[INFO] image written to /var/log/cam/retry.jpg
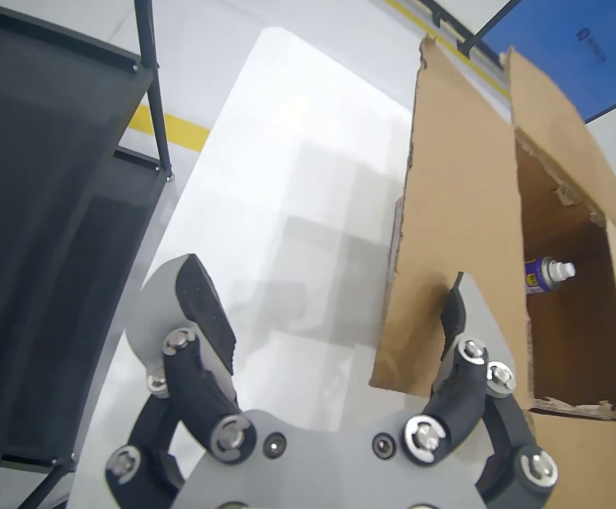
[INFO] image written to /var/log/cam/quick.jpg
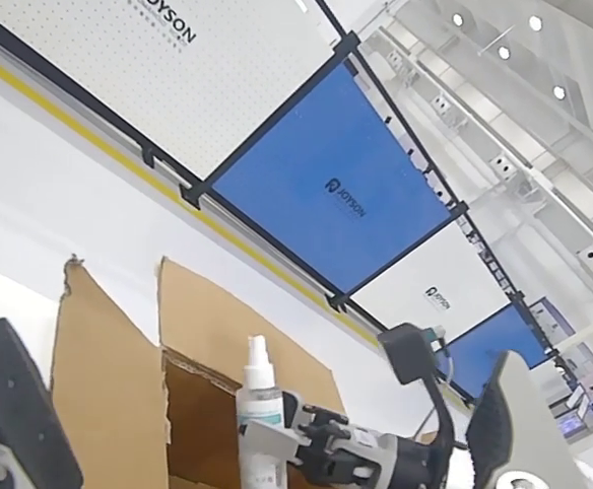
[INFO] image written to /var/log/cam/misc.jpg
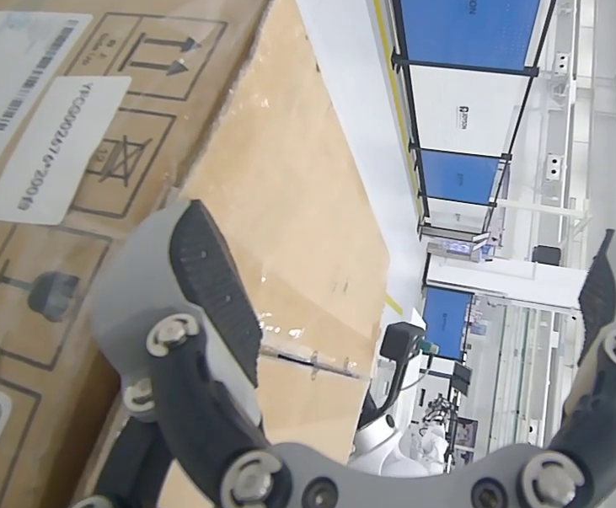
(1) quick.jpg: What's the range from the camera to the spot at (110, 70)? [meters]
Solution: About 2.247m
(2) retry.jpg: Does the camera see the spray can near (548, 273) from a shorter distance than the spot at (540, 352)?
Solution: Yes
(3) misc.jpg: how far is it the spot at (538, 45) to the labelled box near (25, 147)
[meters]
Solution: About 3.114m
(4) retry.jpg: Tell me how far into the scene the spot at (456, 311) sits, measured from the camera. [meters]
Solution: About 0.095m
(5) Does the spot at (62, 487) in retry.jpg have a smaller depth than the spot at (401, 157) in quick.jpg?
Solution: Yes
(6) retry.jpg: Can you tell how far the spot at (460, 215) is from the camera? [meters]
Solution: About 0.138m
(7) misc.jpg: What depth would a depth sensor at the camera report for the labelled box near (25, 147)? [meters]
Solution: About 0.138m
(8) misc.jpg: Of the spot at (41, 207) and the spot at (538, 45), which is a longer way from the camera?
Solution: The spot at (538, 45)
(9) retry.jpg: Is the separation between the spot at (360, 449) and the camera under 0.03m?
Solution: No
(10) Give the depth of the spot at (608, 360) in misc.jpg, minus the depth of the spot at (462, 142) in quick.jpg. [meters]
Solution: -6.862m
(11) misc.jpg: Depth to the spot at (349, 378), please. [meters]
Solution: About 0.315m
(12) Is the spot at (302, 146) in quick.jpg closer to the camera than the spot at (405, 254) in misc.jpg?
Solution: Yes
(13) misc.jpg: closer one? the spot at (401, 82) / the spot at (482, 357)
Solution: The spot at (401, 82)
